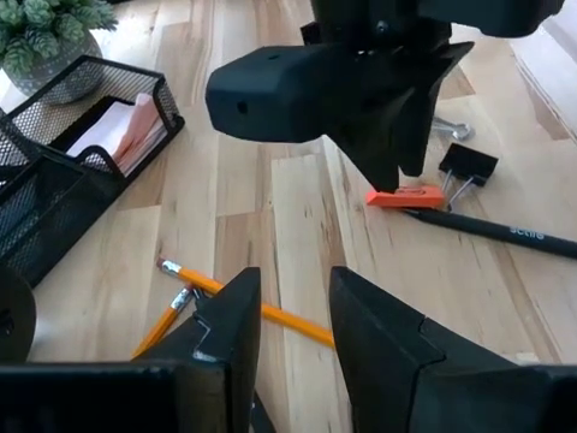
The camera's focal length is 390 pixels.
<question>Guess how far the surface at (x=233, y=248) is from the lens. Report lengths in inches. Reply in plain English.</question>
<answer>In camera coordinates, the surface at (x=233, y=248) has a depth of 10.6 in.</answer>
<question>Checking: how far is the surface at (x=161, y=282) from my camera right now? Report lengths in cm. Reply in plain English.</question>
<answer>The depth of the surface at (x=161, y=282) is 26.0 cm.</answer>
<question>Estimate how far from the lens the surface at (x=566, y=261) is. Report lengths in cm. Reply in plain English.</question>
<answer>In this image, the depth of the surface at (x=566, y=261) is roughly 24.1 cm.</answer>
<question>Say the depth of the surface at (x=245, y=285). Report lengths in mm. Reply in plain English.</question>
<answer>The camera sees the surface at (x=245, y=285) at a depth of 90 mm.</answer>
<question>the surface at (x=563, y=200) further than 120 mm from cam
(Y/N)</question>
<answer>Y.</answer>
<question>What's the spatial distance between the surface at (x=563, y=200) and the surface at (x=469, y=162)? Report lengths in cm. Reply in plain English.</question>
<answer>The vector from the surface at (x=563, y=200) to the surface at (x=469, y=162) has a length of 6.2 cm.</answer>
